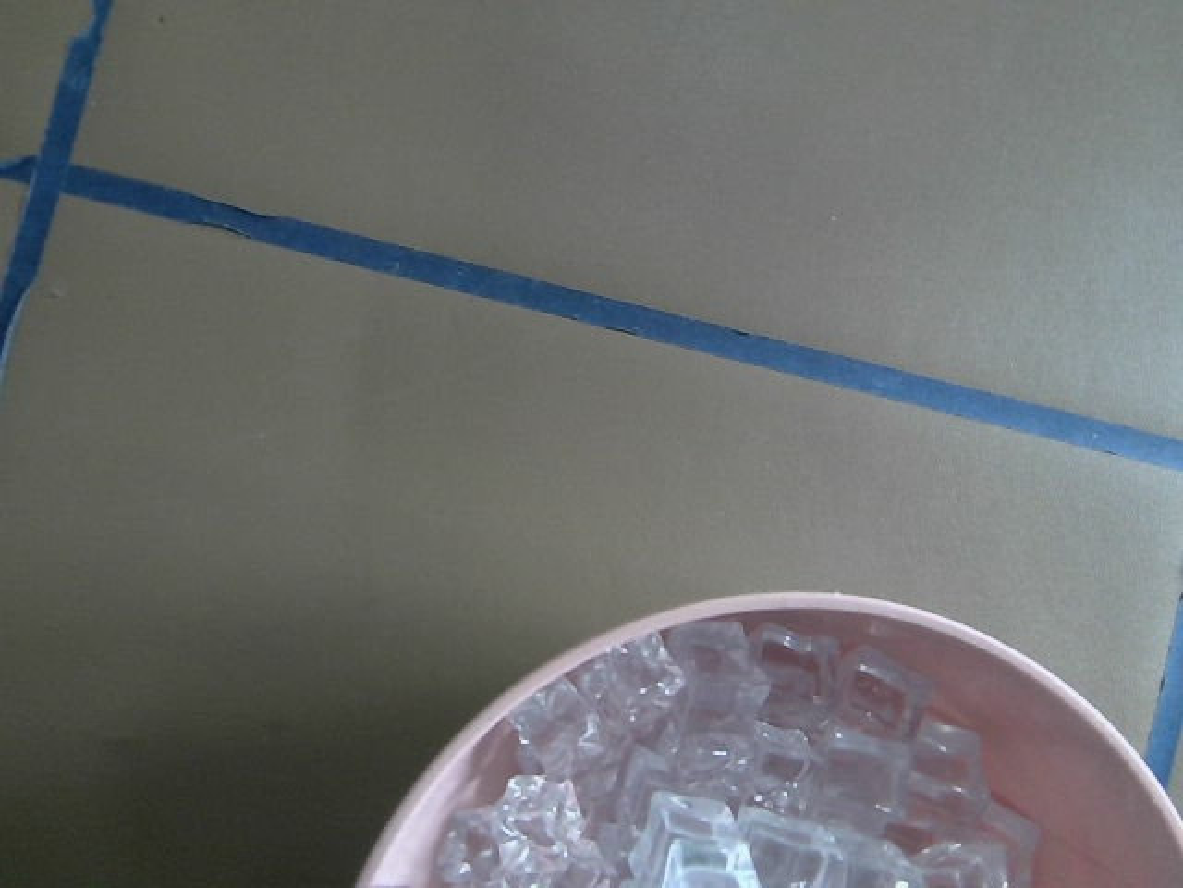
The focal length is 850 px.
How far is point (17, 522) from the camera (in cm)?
27.3
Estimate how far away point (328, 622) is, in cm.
27.6
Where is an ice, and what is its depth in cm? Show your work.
Pixel: (884, 694)
Edges: (837, 677), (920, 712)
Size in the image = sqrt((920 - 837)^2 + (712 - 677)^2) = 90 px
Physical size: about 2.5 cm
Depth = focal length * physical size / size in the image = 850 * 2.5 / 90 = 23.6 cm
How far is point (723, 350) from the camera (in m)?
0.283
